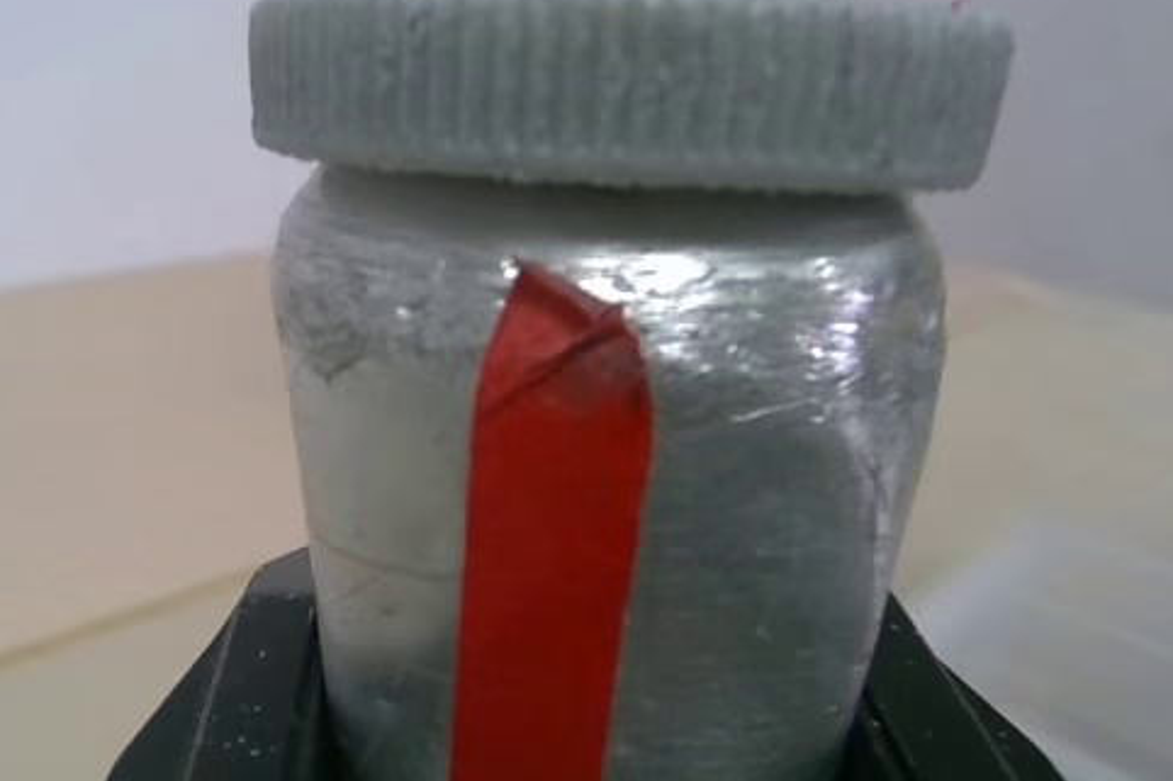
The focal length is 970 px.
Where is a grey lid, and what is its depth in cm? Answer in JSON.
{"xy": [470, 108], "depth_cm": 5.5}
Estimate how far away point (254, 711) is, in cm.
6.5
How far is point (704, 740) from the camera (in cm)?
6.0
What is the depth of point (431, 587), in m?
0.059
